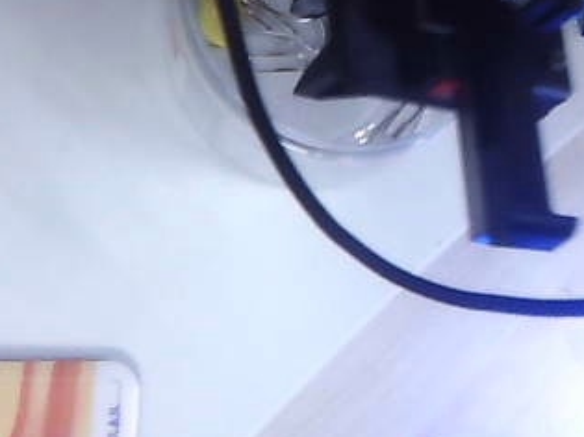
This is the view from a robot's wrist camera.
Report the depth value at the spot at (481,199). Answer in a sentence.
Answer:
Along the camera's viewing axis, the spot at (481,199) is 16.6 centimetres out.
How much extra depth does the spot at (93,278) have over the spot at (529,180)? Answer in a sentence.
Answer:
The distance from the camera to the spot at (93,278) exceeds that to the spot at (529,180) by 11.5 centimetres.
How far into the scene is the spot at (390,139), counting from the camera? Answer in a sentence.
Answer:
The spot at (390,139) appears at a camera distance of 30.8 centimetres.
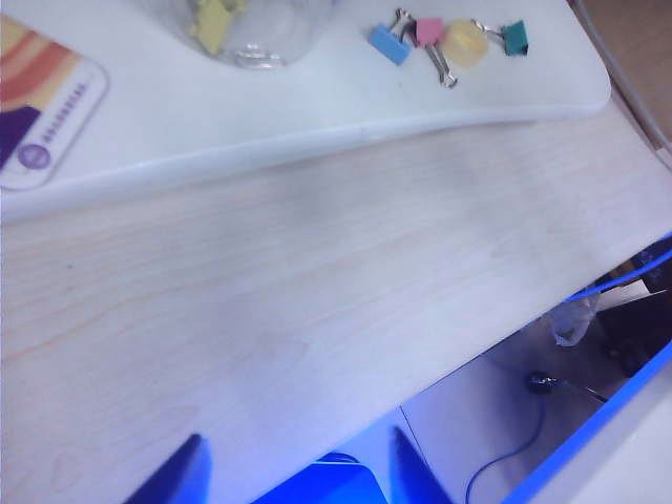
Report the depth value at the spot at (504,349). Answer in a sentence.
Answer:
Along the camera's viewing axis, the spot at (504,349) is 130.0 centimetres out.
How much extra depth does the spot at (444,410) have over the spot at (311,368)? Answer in a sentence.
Answer:
The distance from the camera to the spot at (444,410) exceeds that to the spot at (311,368) by 87.5 centimetres.
How far into the scene is the spot at (181,275), counting from the camera? Answer in a sentence.
Answer:
The spot at (181,275) appears at a camera distance of 25.4 centimetres.
